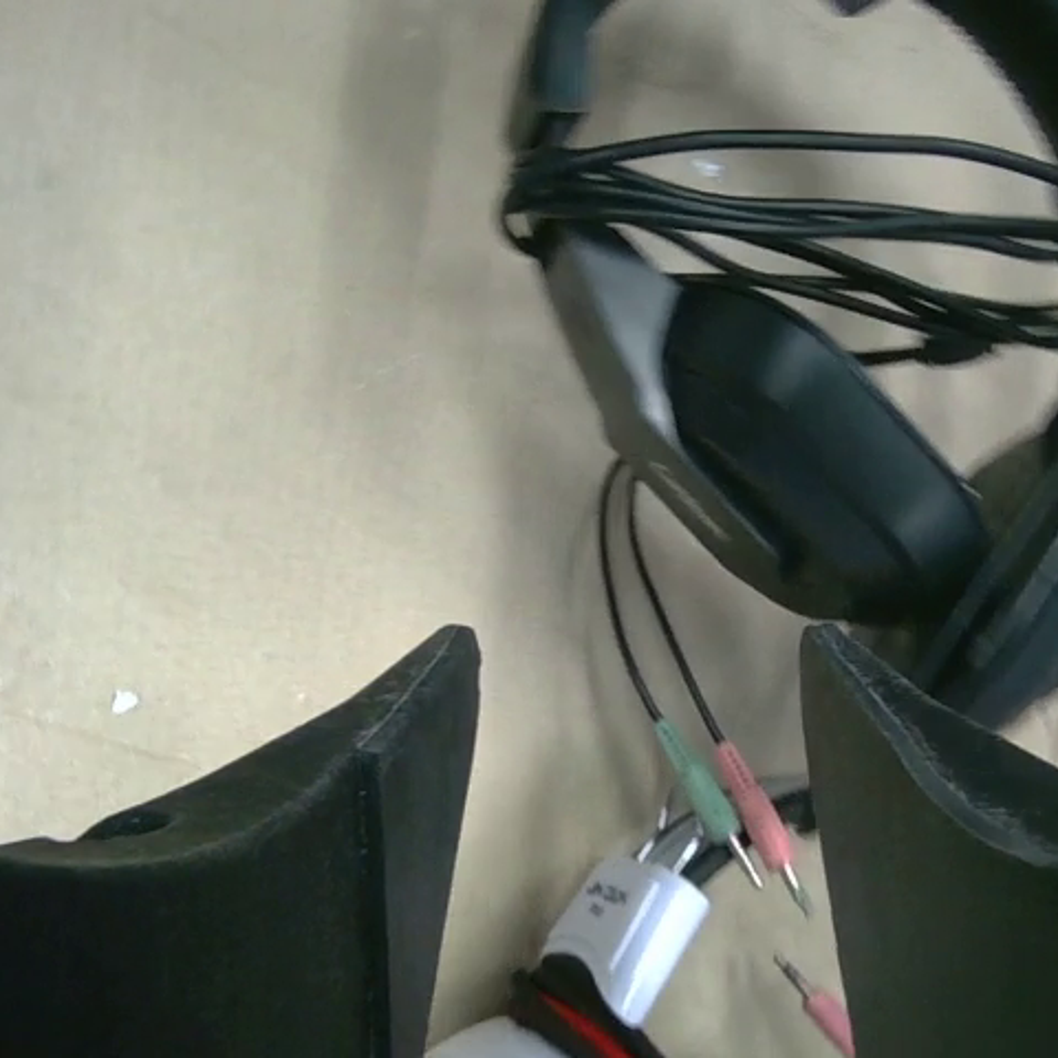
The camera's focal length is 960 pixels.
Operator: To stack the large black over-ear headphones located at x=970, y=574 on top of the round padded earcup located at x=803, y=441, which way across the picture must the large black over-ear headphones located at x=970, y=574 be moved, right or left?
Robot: left
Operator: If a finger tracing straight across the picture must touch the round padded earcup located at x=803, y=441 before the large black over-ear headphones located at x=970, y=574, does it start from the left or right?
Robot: left
